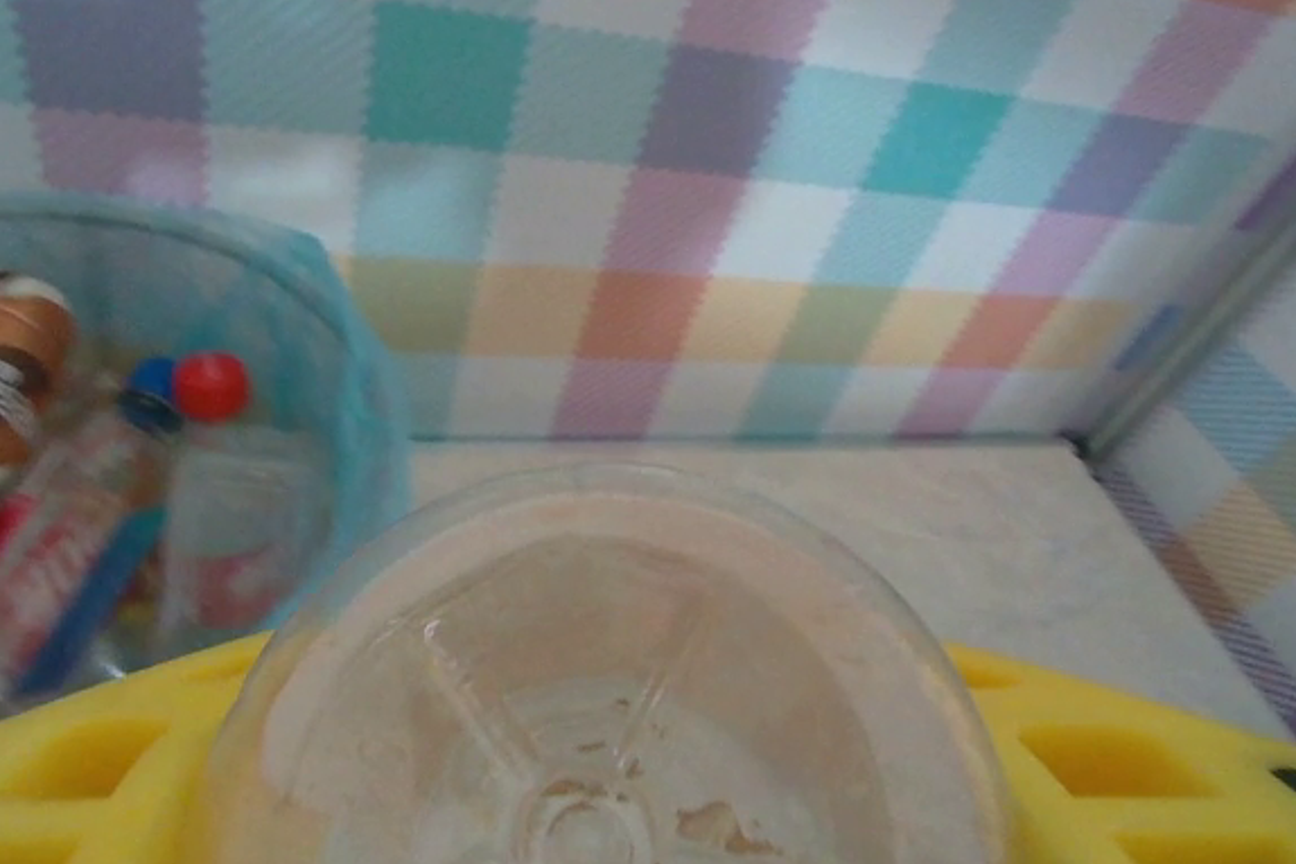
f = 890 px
**Question:** width of the red cap seen at (213, 384)? Roughly is fine.
**Answer:** around 32 millimetres

**Question:** Between the red cap seen at (213, 384) and the blue cap seen at (152, 398), how far is it? Roughly is fine.
**Answer:** around 32 millimetres

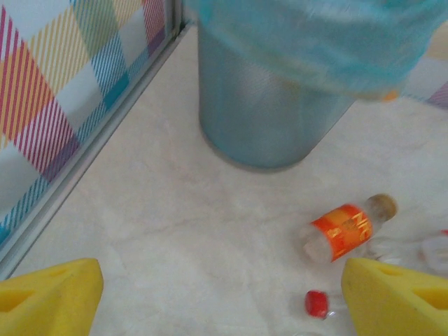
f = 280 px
**Question:** Between the bin seen at (266, 105) and the orange-labelled bottle seen at (346, 227), how far is it? Roughly is fine.
**Answer:** around 192 millimetres

